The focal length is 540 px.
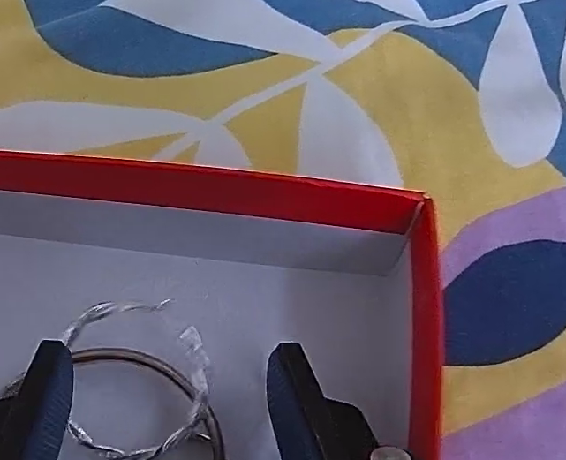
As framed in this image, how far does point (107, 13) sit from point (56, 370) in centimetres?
14.0

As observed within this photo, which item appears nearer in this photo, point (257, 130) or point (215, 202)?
point (215, 202)

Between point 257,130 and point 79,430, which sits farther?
point 257,130

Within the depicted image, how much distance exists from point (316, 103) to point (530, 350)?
0.326 ft

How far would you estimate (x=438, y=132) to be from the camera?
0.542 ft

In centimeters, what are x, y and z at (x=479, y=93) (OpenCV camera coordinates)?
(7.0, -4.6, 17.7)

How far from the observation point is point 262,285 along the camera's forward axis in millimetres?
143

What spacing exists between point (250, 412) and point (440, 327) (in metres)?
0.051

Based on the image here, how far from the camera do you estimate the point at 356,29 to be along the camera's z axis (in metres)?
0.190

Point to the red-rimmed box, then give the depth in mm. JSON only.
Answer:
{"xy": [418, 252], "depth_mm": 124}

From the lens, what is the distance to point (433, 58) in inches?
7.28

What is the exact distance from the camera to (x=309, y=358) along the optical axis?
0.136m

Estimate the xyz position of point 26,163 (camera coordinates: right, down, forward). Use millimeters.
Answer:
(-59, -16, 117)

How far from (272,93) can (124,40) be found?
5.7 centimetres

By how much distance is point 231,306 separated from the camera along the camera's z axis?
0.140 metres

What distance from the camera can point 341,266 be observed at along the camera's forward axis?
14.3cm

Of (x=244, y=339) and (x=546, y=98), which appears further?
(x=546, y=98)

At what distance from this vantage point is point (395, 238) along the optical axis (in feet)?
0.434

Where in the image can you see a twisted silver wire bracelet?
[121,321]
